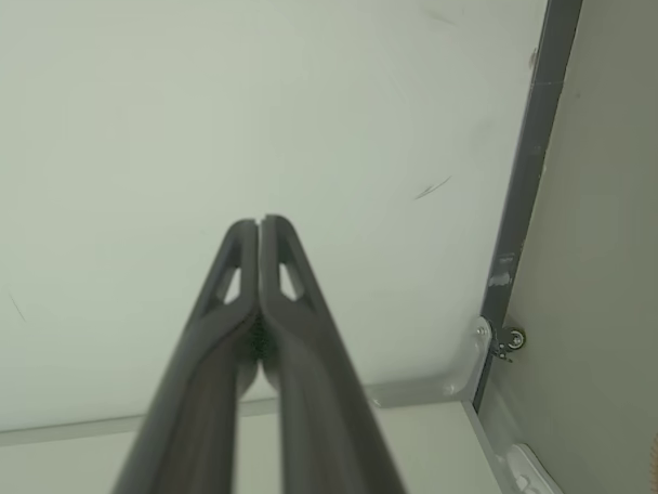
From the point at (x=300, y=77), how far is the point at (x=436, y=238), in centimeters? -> approx 36.4 centimeters
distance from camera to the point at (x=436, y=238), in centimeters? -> 89.6 centimeters or so.
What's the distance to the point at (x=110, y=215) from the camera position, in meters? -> 0.715 meters from the camera.
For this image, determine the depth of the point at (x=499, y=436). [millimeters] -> The camera is 1047 millimeters from the point at (x=499, y=436).
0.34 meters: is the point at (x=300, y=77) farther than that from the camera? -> yes
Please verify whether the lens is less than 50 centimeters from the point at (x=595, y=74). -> no
